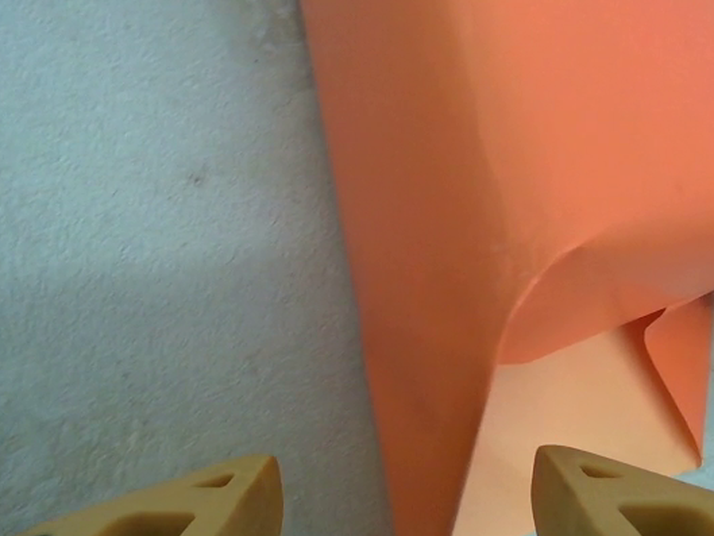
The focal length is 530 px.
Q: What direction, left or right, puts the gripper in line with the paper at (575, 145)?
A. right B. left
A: A
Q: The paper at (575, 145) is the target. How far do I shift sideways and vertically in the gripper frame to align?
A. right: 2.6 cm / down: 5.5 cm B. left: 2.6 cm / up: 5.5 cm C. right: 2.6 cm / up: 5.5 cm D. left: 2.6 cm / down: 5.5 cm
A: C
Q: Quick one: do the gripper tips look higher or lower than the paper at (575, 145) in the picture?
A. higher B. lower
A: B
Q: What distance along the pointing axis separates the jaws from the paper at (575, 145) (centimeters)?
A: 1.3 cm
